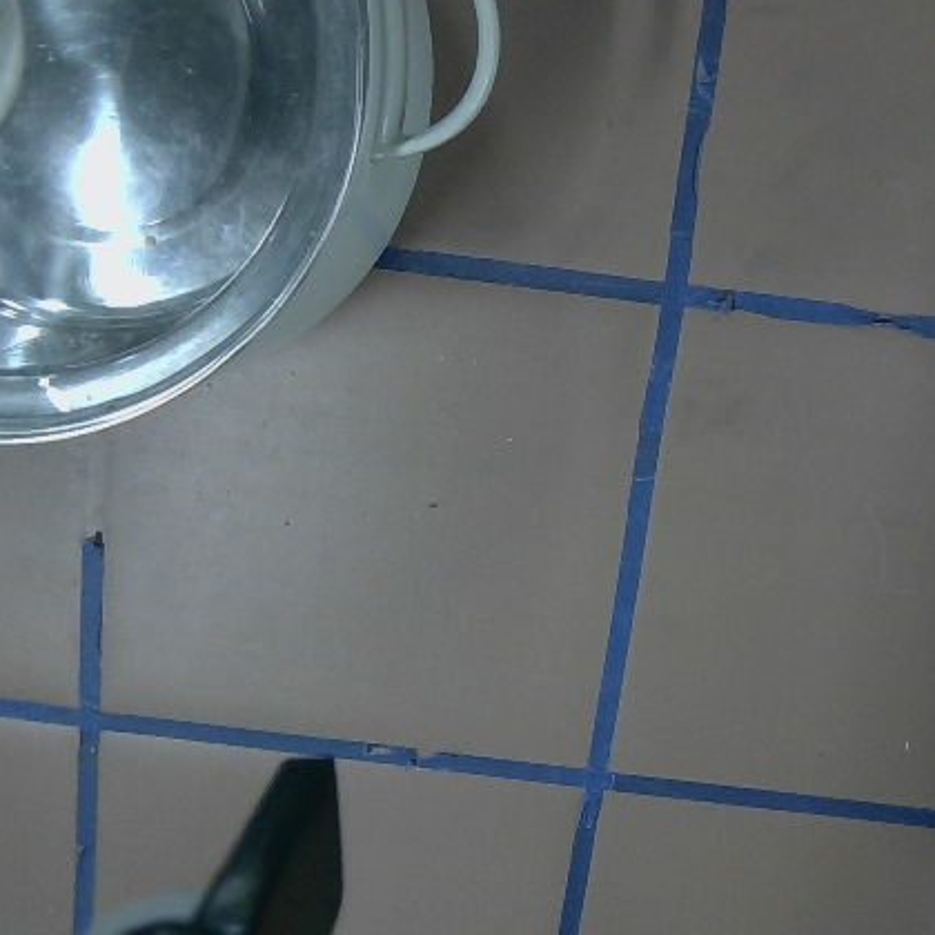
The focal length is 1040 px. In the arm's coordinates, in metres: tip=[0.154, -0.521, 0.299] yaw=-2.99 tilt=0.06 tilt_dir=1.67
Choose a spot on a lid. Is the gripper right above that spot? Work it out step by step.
Lid: at (107, 56)
Spot straight below the gripper: (600, 416)
Gap right in the picture ≈ -0.172 m
Gap up in the picture ≈ 0.145 m
Picture right, in the arm's axes = (cos(yaw), sin(yaw)) = (cos(-2.99), sin(-2.99)) = (-0.989, -0.151)
Picture up, in the arm's axes = (-sin(yaw), cos(yaw)) = (0.151, -0.989)
Move = gap right × picture right + gap up × picture up = -0.172 × (-0.989, -0.151) + 0.145 × (0.151, -0.989) = (0.192, -0.117) m
Target = tip + move = (0.154, -0.521) + (0.192, -0.117) = (0.346, -0.638) m
Length of the move = √(0.192² + (-0.117)²) = 0.225 m
Lined up (within 0.02 m)? 0.225 ≥ 0.02, so no
